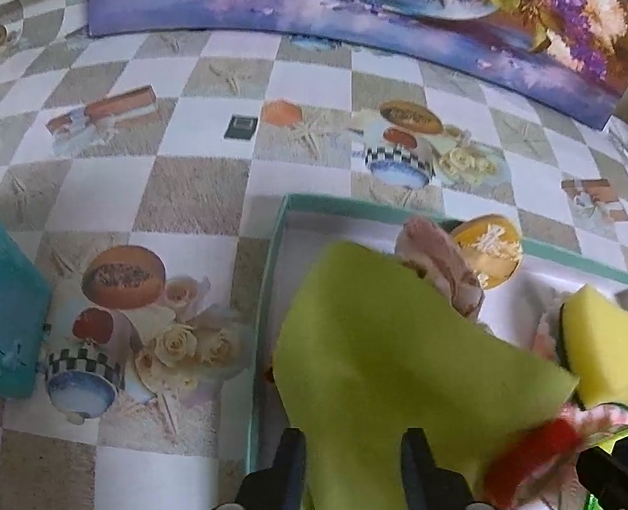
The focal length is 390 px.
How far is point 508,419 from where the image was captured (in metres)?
0.133

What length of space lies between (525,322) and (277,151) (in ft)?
0.656

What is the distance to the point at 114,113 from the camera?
0.868 feet

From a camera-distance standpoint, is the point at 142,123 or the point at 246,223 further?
the point at 142,123

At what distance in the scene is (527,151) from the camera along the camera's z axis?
0.313 m

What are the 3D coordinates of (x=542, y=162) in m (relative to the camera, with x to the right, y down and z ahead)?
(0.205, -0.097, 0.311)

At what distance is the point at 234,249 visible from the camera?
22.1 centimetres

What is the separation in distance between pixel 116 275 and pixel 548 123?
41.3cm

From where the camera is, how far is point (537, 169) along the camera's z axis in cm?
30.4

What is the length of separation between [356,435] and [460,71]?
371 millimetres

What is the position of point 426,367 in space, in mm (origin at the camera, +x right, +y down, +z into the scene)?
(43, 42, 139)

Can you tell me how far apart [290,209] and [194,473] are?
0.145 m

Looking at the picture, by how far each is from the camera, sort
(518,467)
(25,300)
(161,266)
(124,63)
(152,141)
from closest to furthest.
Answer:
1. (518,467)
2. (25,300)
3. (161,266)
4. (152,141)
5. (124,63)

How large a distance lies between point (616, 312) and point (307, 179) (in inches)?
8.56

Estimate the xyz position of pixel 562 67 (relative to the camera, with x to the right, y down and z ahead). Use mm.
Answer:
(259, -225, 333)

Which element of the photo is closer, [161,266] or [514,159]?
[161,266]

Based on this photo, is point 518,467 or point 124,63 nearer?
point 518,467

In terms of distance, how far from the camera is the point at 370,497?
124 mm

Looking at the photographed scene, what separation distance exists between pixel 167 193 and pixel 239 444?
6.13 inches

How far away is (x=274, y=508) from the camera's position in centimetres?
7.2

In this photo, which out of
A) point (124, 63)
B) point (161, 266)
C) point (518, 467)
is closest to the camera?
point (518, 467)

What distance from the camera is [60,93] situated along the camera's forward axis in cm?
27.4

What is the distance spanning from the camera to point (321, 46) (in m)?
0.337
